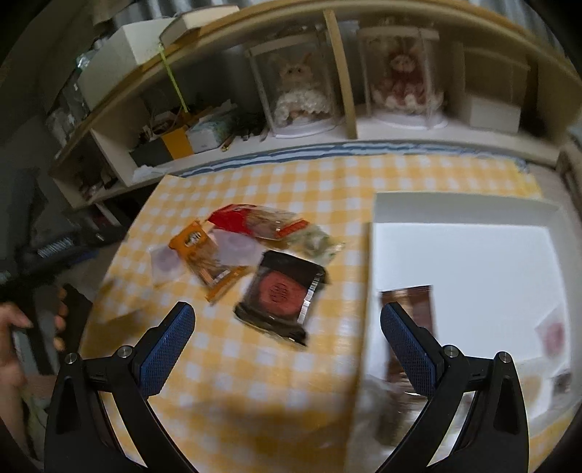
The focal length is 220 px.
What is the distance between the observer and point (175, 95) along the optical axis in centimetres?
57.0

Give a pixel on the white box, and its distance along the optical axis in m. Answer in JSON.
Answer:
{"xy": [473, 255], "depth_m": 0.189}

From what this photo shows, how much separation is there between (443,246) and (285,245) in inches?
7.39

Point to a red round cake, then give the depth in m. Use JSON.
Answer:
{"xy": [282, 291], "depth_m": 0.206}

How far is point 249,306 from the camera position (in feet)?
0.68

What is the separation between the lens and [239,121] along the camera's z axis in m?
0.56

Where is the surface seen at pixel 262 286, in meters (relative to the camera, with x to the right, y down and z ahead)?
(-0.023, 0.048, 0.213)

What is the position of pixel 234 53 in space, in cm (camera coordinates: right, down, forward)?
(-15.0, -52.8, 47.2)

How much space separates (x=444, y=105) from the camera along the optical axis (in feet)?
1.25

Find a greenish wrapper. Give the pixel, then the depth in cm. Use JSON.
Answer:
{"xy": [317, 242], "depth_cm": 24.3}

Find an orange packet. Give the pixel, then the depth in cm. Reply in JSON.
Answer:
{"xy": [207, 258], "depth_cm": 25.5}

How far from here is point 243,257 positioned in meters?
0.25

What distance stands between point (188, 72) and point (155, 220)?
525mm

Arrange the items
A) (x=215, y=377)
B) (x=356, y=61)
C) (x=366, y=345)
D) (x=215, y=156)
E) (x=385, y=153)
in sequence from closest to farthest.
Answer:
(x=366, y=345), (x=215, y=377), (x=385, y=153), (x=356, y=61), (x=215, y=156)

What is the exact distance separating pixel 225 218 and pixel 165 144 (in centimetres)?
43.5

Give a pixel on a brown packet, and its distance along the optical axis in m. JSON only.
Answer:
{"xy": [421, 309], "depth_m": 0.174}

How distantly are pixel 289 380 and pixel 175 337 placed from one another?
0.14 m

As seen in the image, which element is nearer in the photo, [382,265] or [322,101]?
[382,265]

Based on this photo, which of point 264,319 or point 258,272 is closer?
point 264,319

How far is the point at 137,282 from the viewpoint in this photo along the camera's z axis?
0.29 m

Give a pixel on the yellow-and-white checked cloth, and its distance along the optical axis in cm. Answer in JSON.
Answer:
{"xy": [255, 364], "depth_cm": 19.4}

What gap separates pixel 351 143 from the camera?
354 millimetres

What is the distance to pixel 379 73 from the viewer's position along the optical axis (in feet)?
1.15
